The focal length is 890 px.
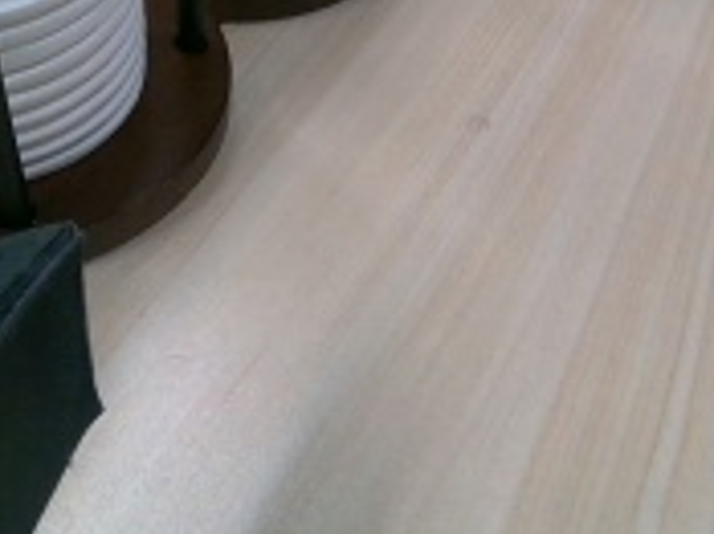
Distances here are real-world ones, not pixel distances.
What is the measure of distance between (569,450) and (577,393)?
1.3 cm

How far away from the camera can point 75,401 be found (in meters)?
0.095

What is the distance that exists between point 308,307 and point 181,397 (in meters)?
0.033

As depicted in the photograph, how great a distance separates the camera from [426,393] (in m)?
0.180

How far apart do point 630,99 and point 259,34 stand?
0.338ft

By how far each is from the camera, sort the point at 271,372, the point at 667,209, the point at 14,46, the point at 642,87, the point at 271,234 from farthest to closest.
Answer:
the point at 642,87
the point at 667,209
the point at 271,234
the point at 271,372
the point at 14,46

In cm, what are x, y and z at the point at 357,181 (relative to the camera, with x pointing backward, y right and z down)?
(-21.1, 0.0, -2.1)

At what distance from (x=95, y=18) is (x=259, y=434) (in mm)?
85

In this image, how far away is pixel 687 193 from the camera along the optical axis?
0.734ft

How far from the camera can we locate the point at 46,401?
0.284 feet

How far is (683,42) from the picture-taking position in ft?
0.857

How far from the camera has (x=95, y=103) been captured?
18.1 cm

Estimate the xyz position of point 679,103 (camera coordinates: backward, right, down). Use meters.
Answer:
(-0.244, 0.089, -0.045)

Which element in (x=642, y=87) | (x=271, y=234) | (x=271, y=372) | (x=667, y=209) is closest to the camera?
(x=271, y=372)

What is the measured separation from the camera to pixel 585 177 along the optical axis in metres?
0.222

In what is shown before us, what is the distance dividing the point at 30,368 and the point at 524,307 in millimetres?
132

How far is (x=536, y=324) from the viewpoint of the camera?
0.194 m

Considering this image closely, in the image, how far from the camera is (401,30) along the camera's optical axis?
0.246 metres

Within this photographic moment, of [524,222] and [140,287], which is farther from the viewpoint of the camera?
[524,222]

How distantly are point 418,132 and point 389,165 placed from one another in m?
0.015

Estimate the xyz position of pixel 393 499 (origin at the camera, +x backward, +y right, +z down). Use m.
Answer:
(-0.166, 0.007, 0.043)

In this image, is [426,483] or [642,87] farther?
[642,87]

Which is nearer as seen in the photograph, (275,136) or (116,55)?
(116,55)
